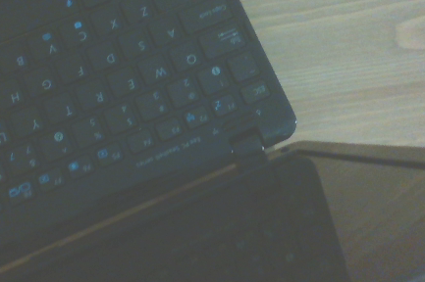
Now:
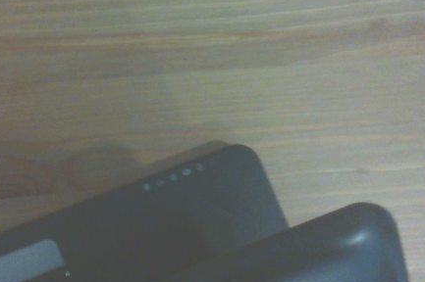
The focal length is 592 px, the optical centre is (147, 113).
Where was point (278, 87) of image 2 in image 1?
out of view
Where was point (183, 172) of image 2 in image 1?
out of view
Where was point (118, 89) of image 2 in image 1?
out of view
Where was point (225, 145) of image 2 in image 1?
out of view
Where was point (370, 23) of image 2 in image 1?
out of view
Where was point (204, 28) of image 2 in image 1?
out of view
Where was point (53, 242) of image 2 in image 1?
out of view
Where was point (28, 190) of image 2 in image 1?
out of view
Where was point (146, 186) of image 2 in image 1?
out of view
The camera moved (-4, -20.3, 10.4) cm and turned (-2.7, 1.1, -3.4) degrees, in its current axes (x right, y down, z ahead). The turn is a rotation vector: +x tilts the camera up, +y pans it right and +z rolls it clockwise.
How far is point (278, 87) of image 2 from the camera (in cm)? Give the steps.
In image 1: out of view, so can't triangulate
Estimated depth ~ 25.9 cm
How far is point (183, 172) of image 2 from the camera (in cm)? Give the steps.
In image 1: out of view, so can't triangulate
Estimated depth ~ 24.4 cm
